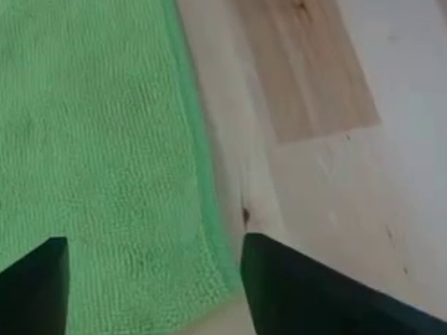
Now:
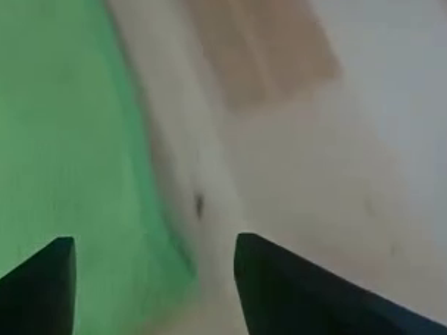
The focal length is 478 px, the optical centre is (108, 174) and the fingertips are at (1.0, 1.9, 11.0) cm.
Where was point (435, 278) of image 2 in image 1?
[440, 299]
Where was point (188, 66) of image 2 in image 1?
[248, 97]
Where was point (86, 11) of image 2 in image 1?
[165, 36]
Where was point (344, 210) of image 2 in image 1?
[370, 235]
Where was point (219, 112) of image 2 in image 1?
[271, 140]
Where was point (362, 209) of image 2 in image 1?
[385, 236]
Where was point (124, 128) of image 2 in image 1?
[188, 143]
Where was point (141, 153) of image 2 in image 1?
[201, 167]
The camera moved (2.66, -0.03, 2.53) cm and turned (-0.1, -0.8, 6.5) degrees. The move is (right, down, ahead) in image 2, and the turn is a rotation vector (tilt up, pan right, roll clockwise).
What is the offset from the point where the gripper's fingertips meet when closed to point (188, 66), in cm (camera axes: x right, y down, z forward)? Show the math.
Same point in image 1: (248, 97)
Lens distortion: small
With the camera's turn undone = (248, 97) rotated by (0.1, 0.8, -6.5) degrees = (246, 80)
Parallax in x = 246 − 188 = 58 px
Pixels from centre = 246 − 108 = 138 px
Depth = (focal length × move right − pixels from centre × move ahead) ÷ parallax = (478 × 2.66 − 138 × 2.53) ÷ 58 = (1271.48 − 349.14) ÷ 58 = 922.34 ÷ 58 = 15.9 cm
Right of the camera = (x − centre x) × depth ÷ focal length = (188 − 108) × 15.9 ÷ 478 = 2.7 cm
Down from the camera = (y − centre y) × depth ÷ focal length = (66 − 174) × 15.9 ÷ 478 = -3.6 cm
From the fingertips = (right, down, depth) − fingertips = (2.7, -3.6, 15.9) − (1.0, 1.9, 11.0) = (1.7, -5.5, 4.9) cm
If I closed now, would that point be between the fingertips? no
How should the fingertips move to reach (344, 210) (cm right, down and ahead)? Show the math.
Same point in image 1: (370, 235)
Lens distortion: small
With the camera's turn undone = (370, 235) rotated by (0.1, 0.8, -6.5) degrees = (384, 204)
Parallax in x = 384 − 344 = 40 px
Pixels from centre = 384 − 108 = 276 px
Depth = (focal length × move right − pixels from centre × move ahead) ÷ parallax = (478 × 2.66 − 276 × 2.53) ÷ 40 = (1271.48 − 698.28) ÷ 40 = 573.2 ÷ 40 = 14.3 cm
Right of the camera = (x − centre x) × depth ÷ focal length = (344 − 108) × 14.3 ÷ 478 = 7.1 cm
Down from the camera = (y − centre y) × depth ÷ focal length = (210 − 174) × 14.3 ÷ 478 = 1.1 cm
From the fingertips = (right, down, depth) − fingertips = (7.1, 1.1, 14.3) − (1.0, 1.9, 11.0) = (6.1, -0.8, 3.3) cm
If I closed now, would that point be between the fingertips? no
